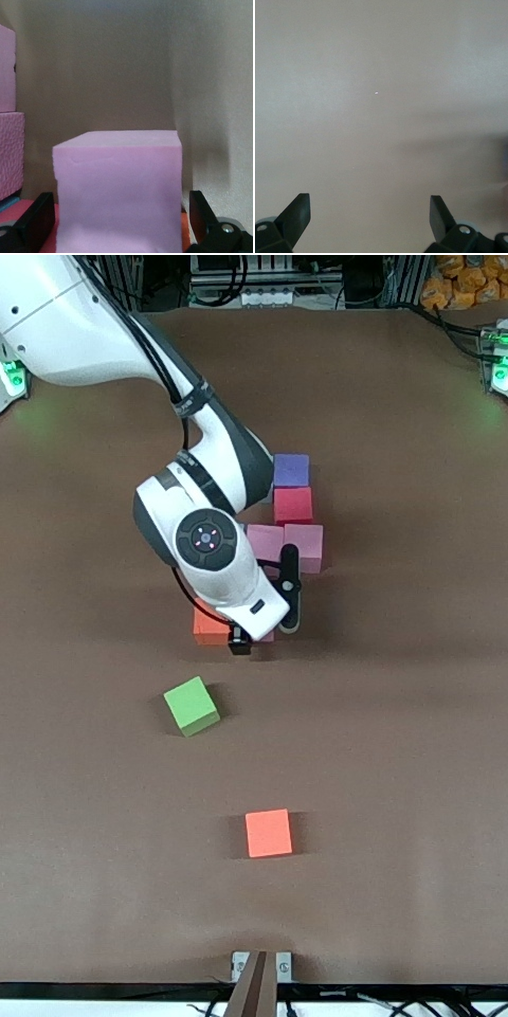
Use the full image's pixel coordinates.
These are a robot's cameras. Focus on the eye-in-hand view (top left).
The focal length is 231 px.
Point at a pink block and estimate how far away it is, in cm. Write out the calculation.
Location: (119, 188)
Endpoints: (57, 191), (181, 191)
Span in pixels = 181 - 57 = 124 px
Physical span ~ 6.0 cm
Distance from the camera = focal length * physical span / span in pixels = 231 * 6.0 / 124 = 11.2 cm
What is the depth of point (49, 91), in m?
0.17
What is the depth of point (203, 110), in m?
0.16
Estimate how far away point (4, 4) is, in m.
0.18
